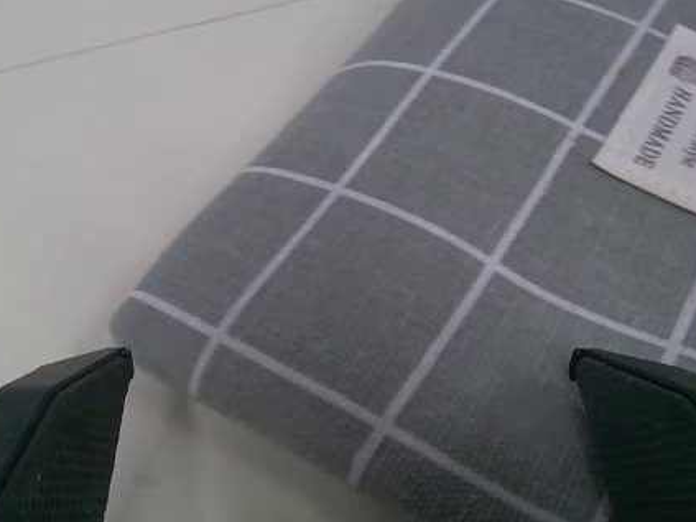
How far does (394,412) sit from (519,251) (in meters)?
0.041

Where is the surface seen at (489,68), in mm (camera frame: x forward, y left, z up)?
(147, -30, 41)

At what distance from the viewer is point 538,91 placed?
0.143m

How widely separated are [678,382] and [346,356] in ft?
0.155

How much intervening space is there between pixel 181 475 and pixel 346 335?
0.043 meters

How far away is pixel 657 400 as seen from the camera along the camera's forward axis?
0.272ft

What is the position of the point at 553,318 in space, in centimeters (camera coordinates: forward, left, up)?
(11.5, -3.5, -1.0)

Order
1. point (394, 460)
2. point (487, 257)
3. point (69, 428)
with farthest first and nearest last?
point (487, 257) > point (394, 460) > point (69, 428)

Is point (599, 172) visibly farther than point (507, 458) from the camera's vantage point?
Yes

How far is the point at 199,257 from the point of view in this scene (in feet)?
0.406

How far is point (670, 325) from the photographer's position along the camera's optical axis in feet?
0.388

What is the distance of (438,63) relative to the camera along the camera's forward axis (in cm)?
14.9

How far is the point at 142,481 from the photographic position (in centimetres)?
11.8

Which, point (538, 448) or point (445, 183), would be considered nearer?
point (538, 448)

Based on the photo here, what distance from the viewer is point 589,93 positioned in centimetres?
14.5

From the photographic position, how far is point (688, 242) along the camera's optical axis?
130 millimetres

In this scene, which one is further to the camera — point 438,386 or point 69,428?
point 438,386

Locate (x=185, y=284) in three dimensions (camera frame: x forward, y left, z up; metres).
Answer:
(0.120, 0.030, -0.004)

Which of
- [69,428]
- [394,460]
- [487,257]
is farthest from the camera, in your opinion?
[487,257]

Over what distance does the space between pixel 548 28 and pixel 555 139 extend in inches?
1.40

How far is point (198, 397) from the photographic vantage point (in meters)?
0.105

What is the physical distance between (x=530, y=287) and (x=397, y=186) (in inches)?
1.22

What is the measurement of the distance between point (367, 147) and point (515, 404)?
5.9 cm
